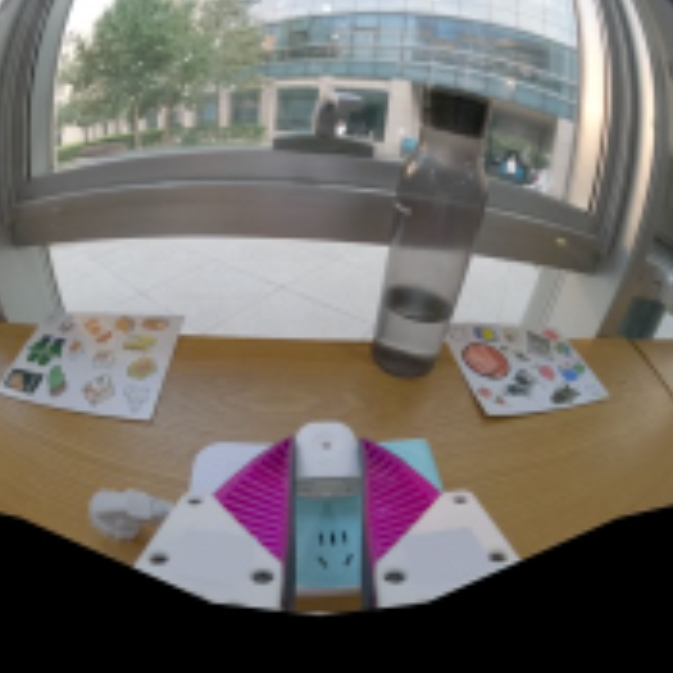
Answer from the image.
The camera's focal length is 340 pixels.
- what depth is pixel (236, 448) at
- 20.0 centimeters
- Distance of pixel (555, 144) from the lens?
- 34.8 centimeters
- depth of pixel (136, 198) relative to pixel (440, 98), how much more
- 10.7 centimeters
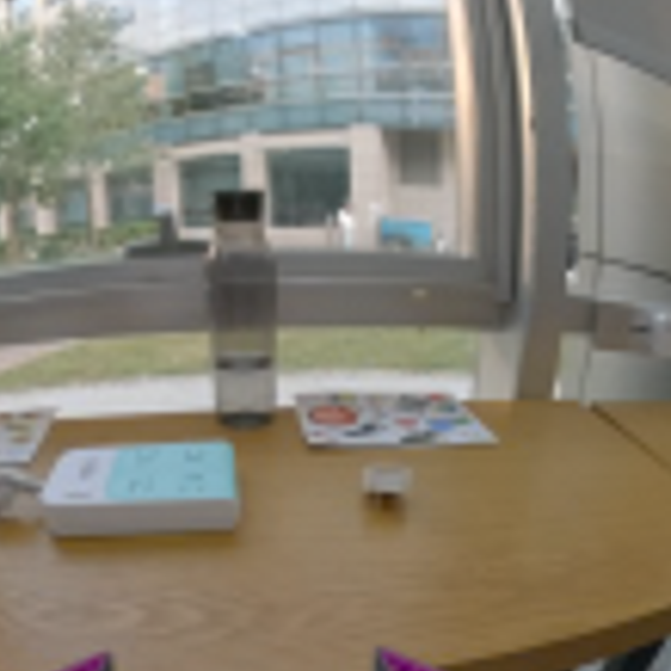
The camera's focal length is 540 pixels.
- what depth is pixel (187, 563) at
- 34.2 centimeters
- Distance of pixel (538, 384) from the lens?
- 70.9 centimeters
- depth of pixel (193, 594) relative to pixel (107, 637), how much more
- 4.8 centimeters
